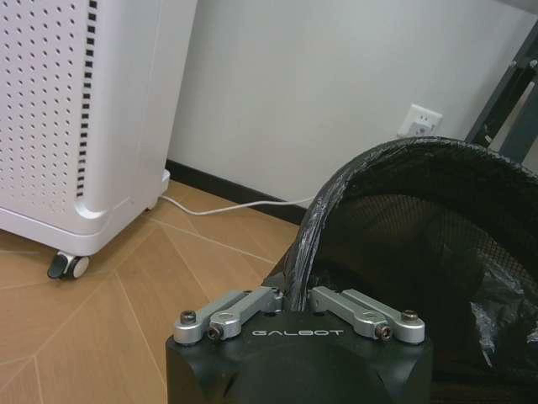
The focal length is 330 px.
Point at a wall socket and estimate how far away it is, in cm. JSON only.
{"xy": [421, 122], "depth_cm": 83.1}
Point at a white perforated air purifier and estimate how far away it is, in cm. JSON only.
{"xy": [92, 67], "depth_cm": 42.1}
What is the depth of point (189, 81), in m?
0.88
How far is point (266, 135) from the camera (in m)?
0.92
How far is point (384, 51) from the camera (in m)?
0.79
